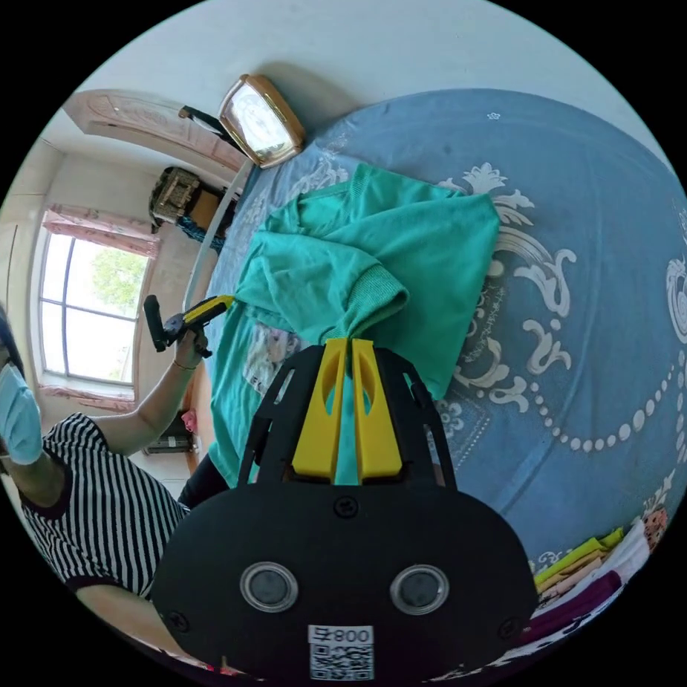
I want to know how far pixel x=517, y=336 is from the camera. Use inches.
Estimated at 6.3 in.
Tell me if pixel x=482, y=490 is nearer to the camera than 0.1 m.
No
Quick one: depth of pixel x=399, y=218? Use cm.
Its depth is about 23.2 cm.
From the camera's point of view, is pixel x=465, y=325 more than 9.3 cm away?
Yes
